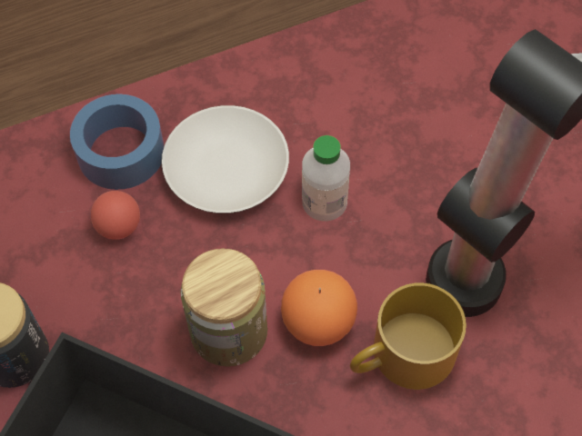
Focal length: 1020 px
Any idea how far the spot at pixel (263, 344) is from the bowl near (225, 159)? 9.9 in
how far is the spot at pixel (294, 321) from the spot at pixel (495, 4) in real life 22.0 in
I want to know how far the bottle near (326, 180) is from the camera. 44.7 in
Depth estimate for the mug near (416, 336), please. 44.7 in
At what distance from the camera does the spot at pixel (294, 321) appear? 42.8 in
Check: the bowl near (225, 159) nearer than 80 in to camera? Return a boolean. true
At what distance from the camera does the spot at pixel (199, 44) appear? 87.2 in
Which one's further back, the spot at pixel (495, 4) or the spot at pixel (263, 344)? the spot at pixel (495, 4)
